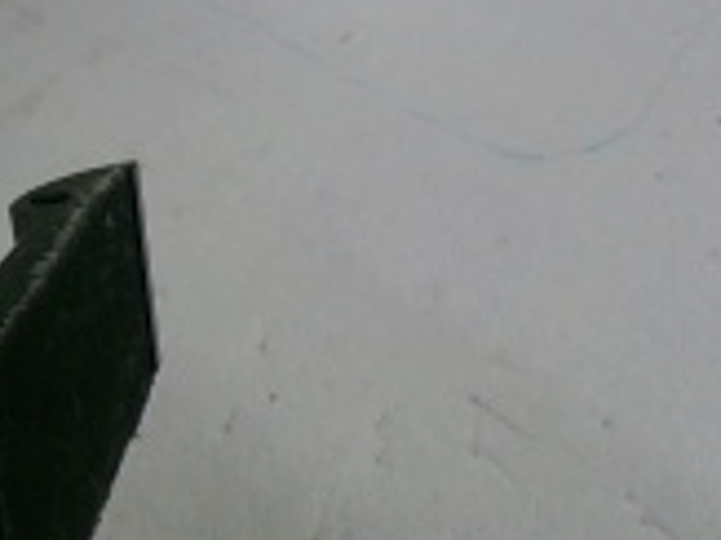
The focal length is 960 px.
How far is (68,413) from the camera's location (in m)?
0.091

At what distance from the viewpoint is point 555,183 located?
22.5 centimetres

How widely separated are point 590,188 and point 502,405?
6.6 cm

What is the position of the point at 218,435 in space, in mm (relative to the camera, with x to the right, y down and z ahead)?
(-26, 30, 176)

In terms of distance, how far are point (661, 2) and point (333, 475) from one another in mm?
182

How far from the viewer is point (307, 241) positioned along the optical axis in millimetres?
207

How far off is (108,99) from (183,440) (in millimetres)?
93

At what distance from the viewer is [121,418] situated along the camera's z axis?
0.344 feet

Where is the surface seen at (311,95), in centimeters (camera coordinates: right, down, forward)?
(-1.2, -4.3, 23.7)

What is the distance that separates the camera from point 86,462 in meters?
0.094

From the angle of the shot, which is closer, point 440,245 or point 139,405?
point 139,405

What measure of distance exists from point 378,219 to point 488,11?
87mm

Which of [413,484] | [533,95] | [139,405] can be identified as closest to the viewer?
[139,405]

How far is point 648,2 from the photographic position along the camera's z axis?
0.912ft

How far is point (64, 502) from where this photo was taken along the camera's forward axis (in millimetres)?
89

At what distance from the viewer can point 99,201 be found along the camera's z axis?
10.3cm

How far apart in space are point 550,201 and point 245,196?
0.070m

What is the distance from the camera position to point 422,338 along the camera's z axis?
19.5cm

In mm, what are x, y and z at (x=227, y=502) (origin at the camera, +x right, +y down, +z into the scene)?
(-23, 41, 168)

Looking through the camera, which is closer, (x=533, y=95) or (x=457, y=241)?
(x=457, y=241)

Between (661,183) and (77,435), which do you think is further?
(661,183)

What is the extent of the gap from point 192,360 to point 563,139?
0.108 metres

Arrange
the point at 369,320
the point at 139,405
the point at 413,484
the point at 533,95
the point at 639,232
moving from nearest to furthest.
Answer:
1. the point at 139,405
2. the point at 413,484
3. the point at 369,320
4. the point at 639,232
5. the point at 533,95
